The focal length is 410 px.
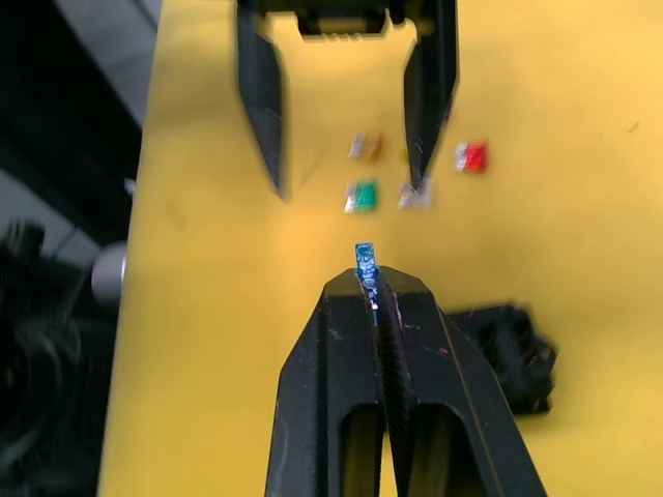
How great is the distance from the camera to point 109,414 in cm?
20.5

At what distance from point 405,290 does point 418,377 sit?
0.070ft

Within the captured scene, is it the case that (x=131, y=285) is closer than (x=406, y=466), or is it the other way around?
(x=406, y=466)

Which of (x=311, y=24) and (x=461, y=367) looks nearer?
(x=461, y=367)

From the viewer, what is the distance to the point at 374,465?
6.2 cm

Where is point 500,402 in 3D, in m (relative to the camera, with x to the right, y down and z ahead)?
(0.026, 0.024, 0.062)

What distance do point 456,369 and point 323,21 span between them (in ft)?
0.457

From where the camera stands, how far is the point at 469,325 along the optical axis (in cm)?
17.4

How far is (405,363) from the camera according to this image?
0.212 feet

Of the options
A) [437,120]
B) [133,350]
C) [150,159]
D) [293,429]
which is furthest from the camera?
[150,159]

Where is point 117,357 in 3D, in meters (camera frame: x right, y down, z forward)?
(-0.117, 0.060, 0.218)

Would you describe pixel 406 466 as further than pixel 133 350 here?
No

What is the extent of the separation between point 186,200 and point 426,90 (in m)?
0.175

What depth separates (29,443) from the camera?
0.278m

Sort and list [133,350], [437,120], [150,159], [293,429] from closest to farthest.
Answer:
[293,429] → [437,120] → [133,350] → [150,159]

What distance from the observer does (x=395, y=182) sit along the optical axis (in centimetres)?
24.4

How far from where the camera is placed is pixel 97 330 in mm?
347

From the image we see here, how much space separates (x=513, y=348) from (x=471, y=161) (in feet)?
0.394

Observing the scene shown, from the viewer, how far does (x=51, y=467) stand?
28.9cm

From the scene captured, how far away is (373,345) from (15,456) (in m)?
0.332

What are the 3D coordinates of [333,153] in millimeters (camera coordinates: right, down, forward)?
(0, -60, 260)

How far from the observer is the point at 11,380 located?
0.887 ft
